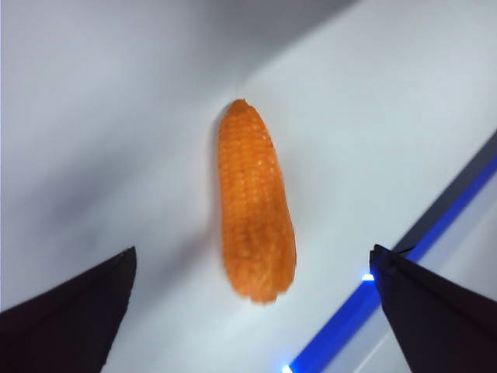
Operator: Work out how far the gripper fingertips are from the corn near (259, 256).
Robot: 0.080 metres
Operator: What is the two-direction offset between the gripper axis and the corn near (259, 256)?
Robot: right by 0.003 metres, down by 0.041 metres
